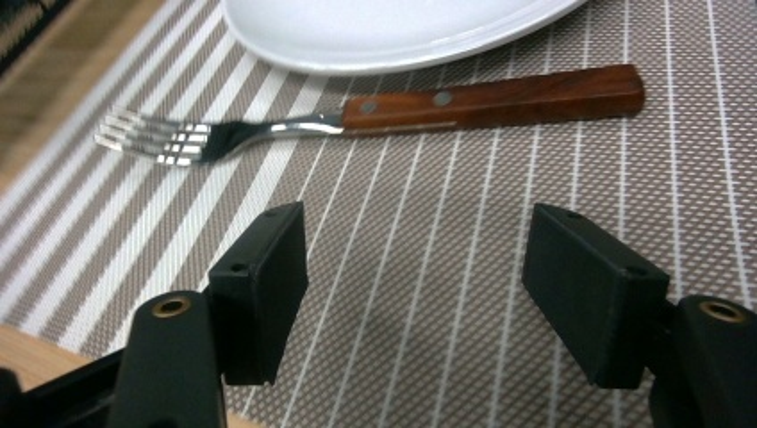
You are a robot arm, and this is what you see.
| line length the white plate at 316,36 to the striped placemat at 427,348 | 14.6 cm |
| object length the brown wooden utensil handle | 9.6 cm |
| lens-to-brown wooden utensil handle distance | 11.9 cm |
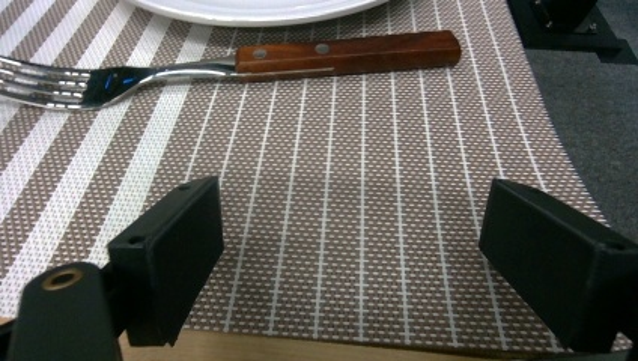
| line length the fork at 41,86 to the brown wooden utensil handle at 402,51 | 15.4 cm |
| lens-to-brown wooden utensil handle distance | 13.8 cm |
